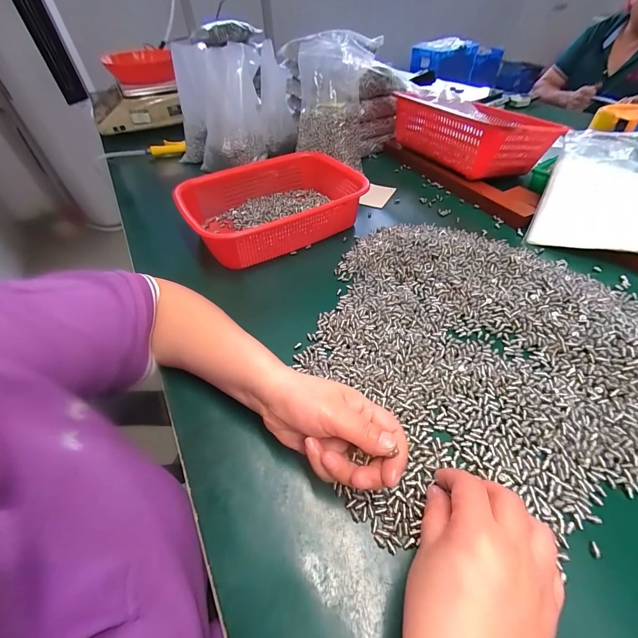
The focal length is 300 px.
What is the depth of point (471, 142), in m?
0.589
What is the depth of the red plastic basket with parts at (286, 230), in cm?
51.9
